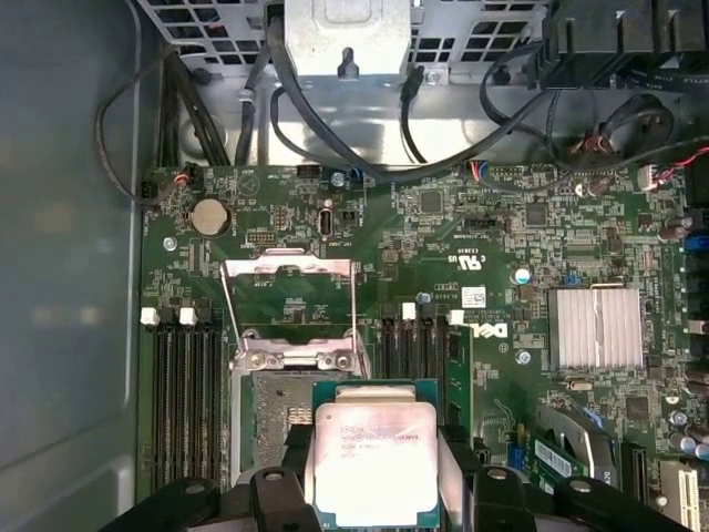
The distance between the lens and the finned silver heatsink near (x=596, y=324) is 23 cm.
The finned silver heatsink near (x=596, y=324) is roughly 5 cm across.
